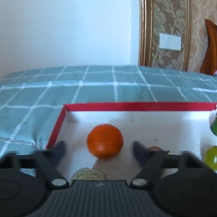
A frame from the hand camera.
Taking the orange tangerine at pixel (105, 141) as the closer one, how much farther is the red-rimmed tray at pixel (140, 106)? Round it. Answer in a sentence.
With the orange tangerine at pixel (105, 141) set to zero depth, the red-rimmed tray at pixel (140, 106) sits at 7 centimeters.

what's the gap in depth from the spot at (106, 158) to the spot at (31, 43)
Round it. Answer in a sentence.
The spot at (31, 43) is more remote from the camera than the spot at (106, 158) by 42 centimeters.

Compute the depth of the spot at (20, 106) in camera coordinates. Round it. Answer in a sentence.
Seen from the camera, the spot at (20, 106) lies at a depth of 27 centimeters.

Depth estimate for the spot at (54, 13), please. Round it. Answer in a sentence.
Looking through the camera, the spot at (54, 13) is about 53 centimeters away.

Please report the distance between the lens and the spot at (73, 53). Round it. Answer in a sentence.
From where the picture was taken, the spot at (73, 53) is about 67 centimeters away.

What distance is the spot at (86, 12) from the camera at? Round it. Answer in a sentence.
The spot at (86, 12) is at a depth of 57 centimeters.

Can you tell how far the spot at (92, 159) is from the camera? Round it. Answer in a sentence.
From where the picture was taken, the spot at (92, 159) is about 16 centimeters away.

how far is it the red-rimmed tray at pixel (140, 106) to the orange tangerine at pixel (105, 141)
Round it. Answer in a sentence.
Measured point to point, the red-rimmed tray at pixel (140, 106) and the orange tangerine at pixel (105, 141) are 10 centimeters apart.

